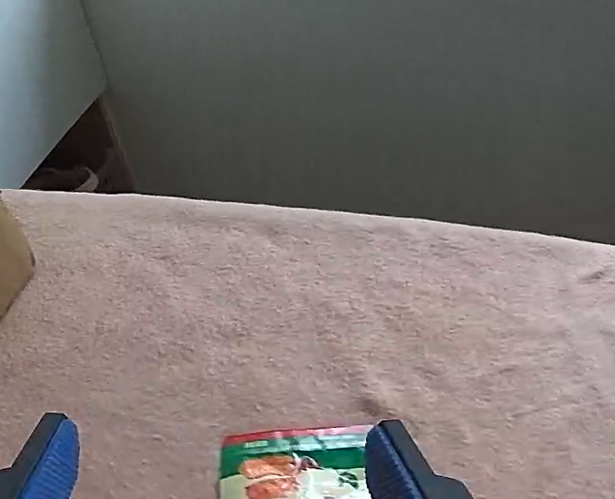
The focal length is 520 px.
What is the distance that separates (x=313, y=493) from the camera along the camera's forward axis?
20.5cm

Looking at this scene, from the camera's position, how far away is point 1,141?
0.577m

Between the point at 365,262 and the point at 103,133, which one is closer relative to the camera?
the point at 365,262

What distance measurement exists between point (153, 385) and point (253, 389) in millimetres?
53

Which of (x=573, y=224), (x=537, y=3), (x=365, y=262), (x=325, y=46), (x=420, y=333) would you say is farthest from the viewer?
(x=573, y=224)

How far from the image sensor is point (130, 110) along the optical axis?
0.836m

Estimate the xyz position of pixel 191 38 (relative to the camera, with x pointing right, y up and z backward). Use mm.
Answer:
(-162, 318, -722)

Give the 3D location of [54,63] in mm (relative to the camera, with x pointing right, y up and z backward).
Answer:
(-355, 280, -661)

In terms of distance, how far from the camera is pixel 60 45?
26.25 inches

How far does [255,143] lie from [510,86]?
1.358ft

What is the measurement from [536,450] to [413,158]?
0.631 m

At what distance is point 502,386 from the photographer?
0.803ft

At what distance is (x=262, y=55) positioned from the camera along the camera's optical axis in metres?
0.728

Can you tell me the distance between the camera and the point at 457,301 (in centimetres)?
28.4

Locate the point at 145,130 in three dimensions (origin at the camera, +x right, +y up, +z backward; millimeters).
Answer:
(-276, 210, -861)

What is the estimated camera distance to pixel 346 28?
67.4 cm

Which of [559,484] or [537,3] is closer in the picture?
[559,484]

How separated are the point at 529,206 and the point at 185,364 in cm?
71.3

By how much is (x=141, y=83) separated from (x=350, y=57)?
34.1cm

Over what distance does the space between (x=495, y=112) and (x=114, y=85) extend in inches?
23.78

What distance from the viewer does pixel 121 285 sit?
1.006 feet

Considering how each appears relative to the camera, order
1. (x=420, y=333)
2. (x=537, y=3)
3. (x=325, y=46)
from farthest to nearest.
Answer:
(x=325, y=46) → (x=537, y=3) → (x=420, y=333)

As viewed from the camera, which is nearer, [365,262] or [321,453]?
[321,453]
